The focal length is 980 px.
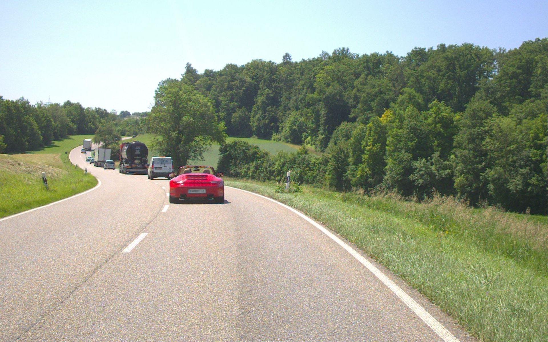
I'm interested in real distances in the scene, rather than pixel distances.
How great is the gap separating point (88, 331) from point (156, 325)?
24.0 inches

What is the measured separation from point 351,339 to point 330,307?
167 cm

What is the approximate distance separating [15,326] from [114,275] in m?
3.69

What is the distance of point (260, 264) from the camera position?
45.5 ft

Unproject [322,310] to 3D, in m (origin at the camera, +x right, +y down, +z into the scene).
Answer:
(0.49, 1.41, 9.69)

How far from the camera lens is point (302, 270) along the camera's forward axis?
13.2 metres

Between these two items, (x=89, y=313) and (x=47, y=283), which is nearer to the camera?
(x=89, y=313)

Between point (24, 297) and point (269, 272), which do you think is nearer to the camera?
point (24, 297)

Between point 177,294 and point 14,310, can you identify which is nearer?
point 14,310

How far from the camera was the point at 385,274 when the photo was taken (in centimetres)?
1281

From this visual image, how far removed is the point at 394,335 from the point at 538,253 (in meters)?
10.6

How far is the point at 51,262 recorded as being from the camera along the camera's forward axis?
14216 mm

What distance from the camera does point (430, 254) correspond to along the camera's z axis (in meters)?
14.2

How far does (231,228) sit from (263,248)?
183 inches

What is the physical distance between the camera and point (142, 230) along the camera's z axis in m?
20.0

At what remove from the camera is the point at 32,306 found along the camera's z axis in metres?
9.91

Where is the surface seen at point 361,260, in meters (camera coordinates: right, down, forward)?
(1.33, 1.37, 14.59)

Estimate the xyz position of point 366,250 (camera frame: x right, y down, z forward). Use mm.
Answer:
(1542, 1354, 16075)

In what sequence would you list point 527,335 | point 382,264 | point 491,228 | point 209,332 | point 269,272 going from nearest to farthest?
point 527,335 → point 209,332 → point 269,272 → point 382,264 → point 491,228

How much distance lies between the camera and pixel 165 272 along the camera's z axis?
12.9 meters

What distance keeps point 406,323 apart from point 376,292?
2114 mm

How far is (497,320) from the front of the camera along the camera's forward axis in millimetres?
8385

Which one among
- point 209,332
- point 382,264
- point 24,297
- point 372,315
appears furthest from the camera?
point 382,264
